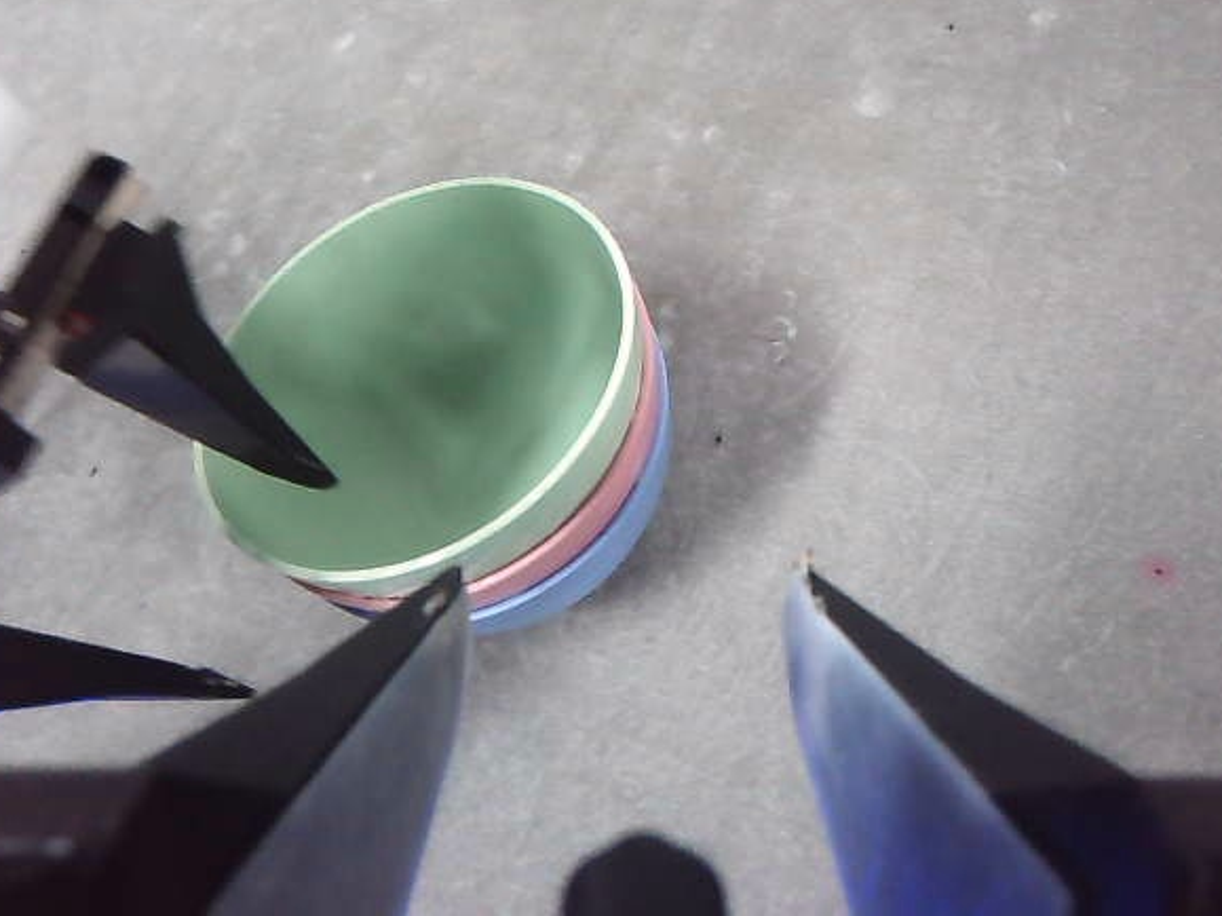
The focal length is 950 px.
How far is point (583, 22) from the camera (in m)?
0.53
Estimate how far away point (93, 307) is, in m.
0.24
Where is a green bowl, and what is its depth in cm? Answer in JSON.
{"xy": [450, 345], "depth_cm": 36.5}
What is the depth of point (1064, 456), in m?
0.34
